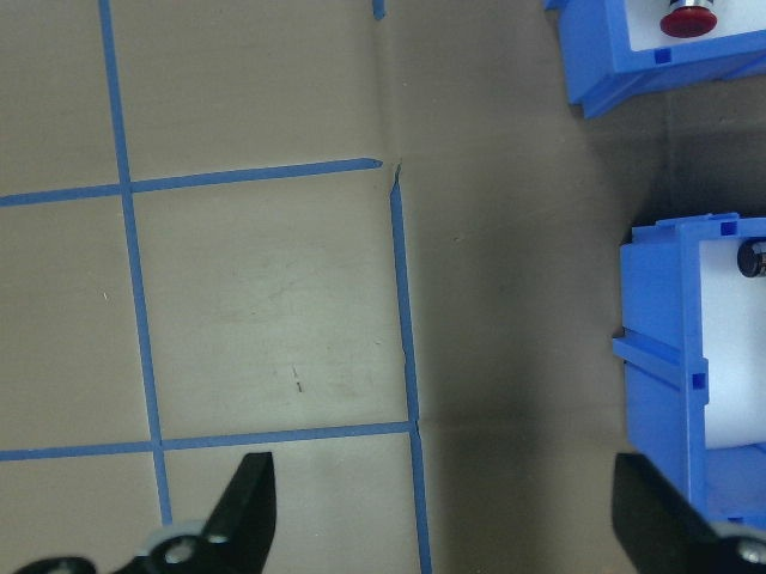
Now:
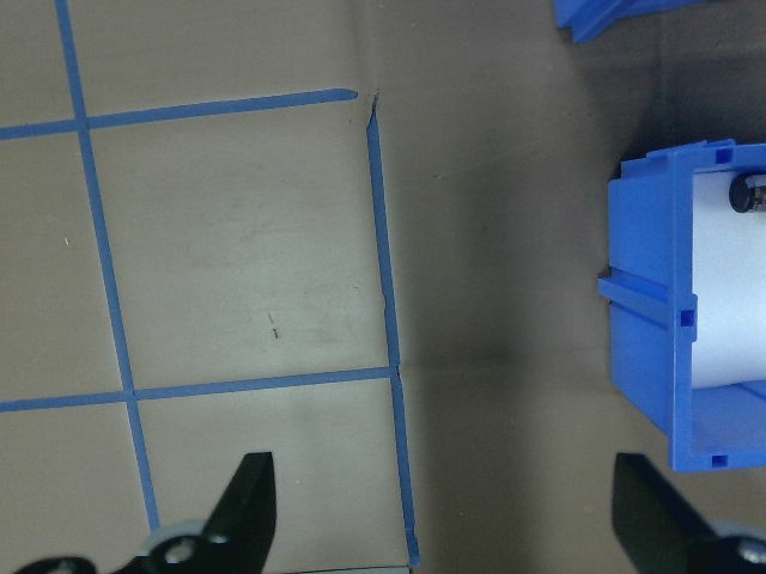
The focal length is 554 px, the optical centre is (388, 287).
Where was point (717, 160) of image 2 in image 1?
[722, 233]
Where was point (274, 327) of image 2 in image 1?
[298, 380]
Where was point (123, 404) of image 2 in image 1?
[150, 454]
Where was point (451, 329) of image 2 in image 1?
[469, 385]
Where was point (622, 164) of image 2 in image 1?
[633, 230]
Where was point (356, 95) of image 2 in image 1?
[380, 164]
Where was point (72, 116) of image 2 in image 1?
[117, 181]
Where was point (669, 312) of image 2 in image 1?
[681, 375]
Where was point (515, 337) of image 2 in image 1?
[531, 395]
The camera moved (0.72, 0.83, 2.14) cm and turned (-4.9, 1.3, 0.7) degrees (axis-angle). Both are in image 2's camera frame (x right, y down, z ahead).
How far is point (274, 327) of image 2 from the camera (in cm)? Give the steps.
Match in image 1: (298, 380)
Lens distortion: small
With the camera's turn undone = (298, 380) rotated by (4.9, -1.3, -0.7) degrees = (287, 333)
Parallax in x = 287 − 274 = 13 px
Pixels from centre = 287 − 388 = -101 px
Depth = (focal length × move right − pixels from centre × move ahead) ÷ parallax = (554 × 0.72 − (-101) × 2.14) ÷ 13 = (398.88 − (-216.14)) ÷ 13 = 615.02 ÷ 13 = 47.3 cm
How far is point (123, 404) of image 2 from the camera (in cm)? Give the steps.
Match in image 1: (150, 454)
Lens distortion: small
With the camera's turn undone = (150, 454) rotated by (4.9, -1.3, -0.7) degrees = (142, 408)
Parallax in x = 142 − 123 = 19 px
Pixels from centre = 142 − 388 = -246 px
Depth = (focal length × move right − pixels from centre × move ahead) ÷ parallax = (554 × 0.72 − (-246) × 2.14) ÷ 19 = (398.88 − (-526.44)) ÷ 19 = 925.32 ÷ 19 = 48.7 cm
